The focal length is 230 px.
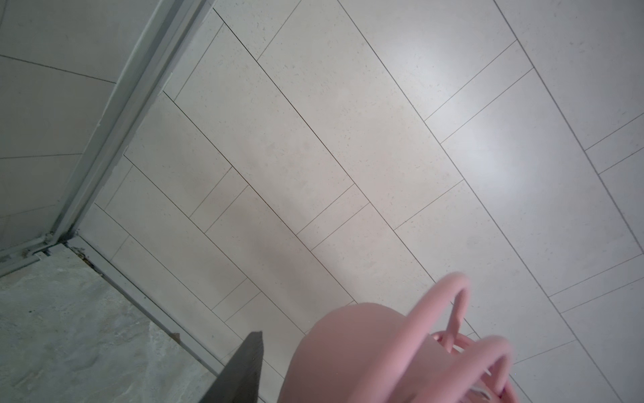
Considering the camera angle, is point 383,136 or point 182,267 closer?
point 383,136

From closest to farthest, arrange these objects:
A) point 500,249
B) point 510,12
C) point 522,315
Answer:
point 510,12, point 500,249, point 522,315

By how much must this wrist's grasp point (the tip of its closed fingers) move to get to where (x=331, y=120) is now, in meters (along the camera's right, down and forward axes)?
(0.031, -0.177, 0.231)

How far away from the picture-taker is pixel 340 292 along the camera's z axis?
0.418 meters

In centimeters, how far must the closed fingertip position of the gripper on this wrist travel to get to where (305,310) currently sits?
37.2

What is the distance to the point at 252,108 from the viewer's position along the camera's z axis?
1.102 ft

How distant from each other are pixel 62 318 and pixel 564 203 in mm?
763

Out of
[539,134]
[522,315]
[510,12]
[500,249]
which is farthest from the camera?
[522,315]

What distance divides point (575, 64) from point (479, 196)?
16.5 cm

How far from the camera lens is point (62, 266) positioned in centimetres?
38.9

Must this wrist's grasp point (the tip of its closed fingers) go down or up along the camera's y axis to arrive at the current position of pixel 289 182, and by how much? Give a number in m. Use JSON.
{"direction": "up", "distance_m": 0.099}

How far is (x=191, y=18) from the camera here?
0.297 m

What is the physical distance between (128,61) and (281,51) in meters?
0.204

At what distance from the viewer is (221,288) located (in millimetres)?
454

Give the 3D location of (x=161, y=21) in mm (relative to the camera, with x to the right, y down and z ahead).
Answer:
(-191, -231, 288)

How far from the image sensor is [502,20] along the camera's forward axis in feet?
0.857

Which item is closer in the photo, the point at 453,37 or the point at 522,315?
the point at 453,37

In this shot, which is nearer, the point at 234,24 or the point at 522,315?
the point at 234,24

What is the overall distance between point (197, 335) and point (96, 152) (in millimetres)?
382

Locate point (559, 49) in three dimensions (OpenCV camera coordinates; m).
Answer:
(0.288, -0.178, 0.261)

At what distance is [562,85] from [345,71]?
0.260m

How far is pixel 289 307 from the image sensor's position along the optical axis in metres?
0.447

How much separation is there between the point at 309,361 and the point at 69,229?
0.587 metres

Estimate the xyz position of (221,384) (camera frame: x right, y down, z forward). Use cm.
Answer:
(-2.6, 4.6, 6.5)

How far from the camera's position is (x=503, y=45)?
10.55 inches

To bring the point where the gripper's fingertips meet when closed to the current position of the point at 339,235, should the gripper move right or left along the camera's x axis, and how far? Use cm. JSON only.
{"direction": "right", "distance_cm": 4.8}

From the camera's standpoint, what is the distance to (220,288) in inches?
17.87
